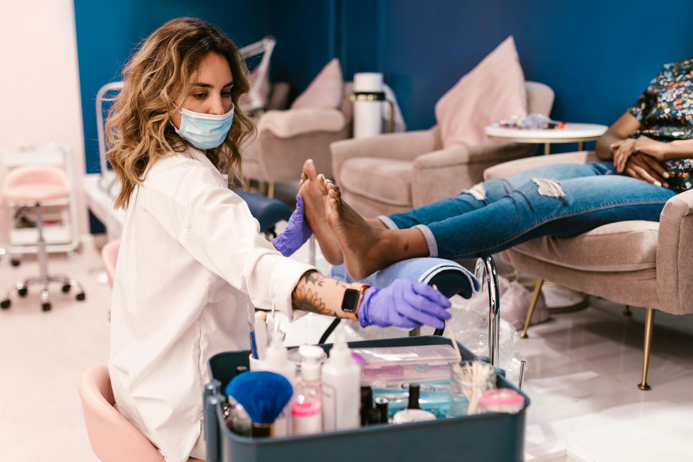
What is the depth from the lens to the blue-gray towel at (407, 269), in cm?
141.2
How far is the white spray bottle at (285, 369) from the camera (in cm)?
76.3
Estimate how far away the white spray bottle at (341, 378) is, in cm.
73.2
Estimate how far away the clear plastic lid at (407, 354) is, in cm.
88.1
